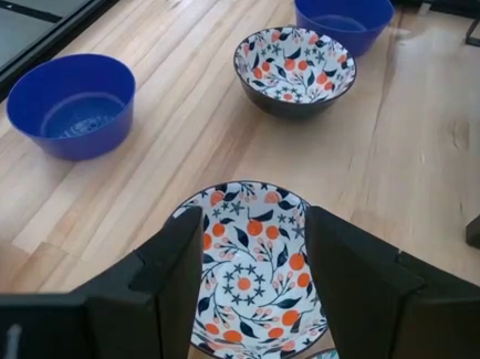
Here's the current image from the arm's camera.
Operator: Tell which is farther away: the round floral ceramic bowl located at (259,319) or the patterned bowl located at (295,66). Reply in plain English.
Robot: Looks like the patterned bowl.
Operator: Check whether the width of the patterned bowl located at (295,66) is under 9 in. (yes/no)
Robot: yes
